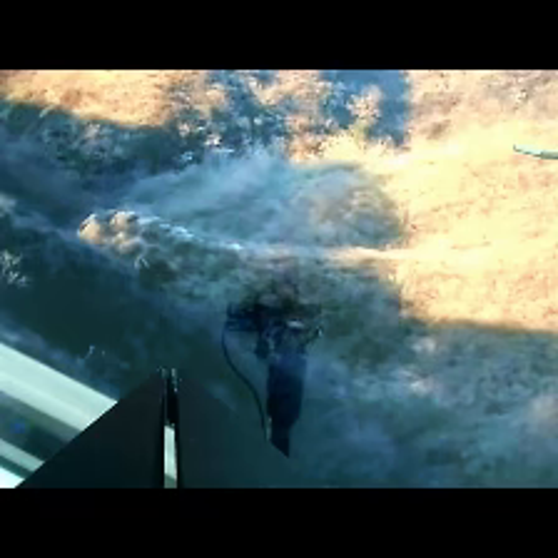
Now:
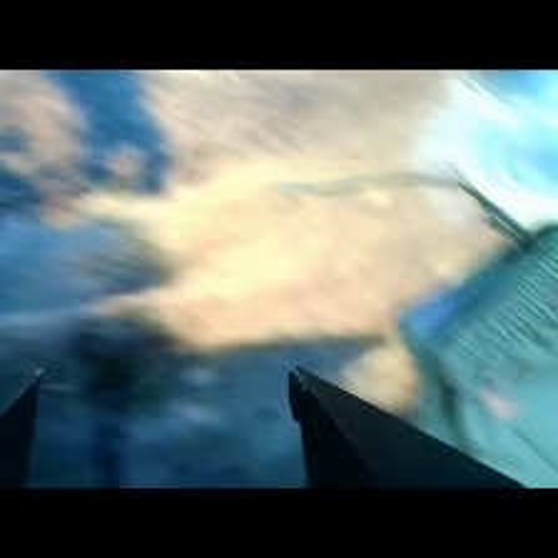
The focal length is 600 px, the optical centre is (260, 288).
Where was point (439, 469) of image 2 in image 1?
on the gripper
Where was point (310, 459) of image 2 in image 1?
on the gripper
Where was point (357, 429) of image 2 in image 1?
on the gripper
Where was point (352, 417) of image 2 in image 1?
on the gripper
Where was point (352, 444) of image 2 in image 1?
on the gripper
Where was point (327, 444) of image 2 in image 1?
on the gripper
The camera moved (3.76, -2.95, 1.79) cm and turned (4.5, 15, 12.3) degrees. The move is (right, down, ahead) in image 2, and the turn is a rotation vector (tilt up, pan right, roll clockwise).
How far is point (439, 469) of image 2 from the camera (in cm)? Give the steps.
Match in image 1: it moves with the camera, so can't triangulate
Estimated depth ≈ 10.5 cm
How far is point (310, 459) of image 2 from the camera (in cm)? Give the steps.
Match in image 1: it moves with the camera, so can't triangulate
Estimated depth ≈ 15.0 cm
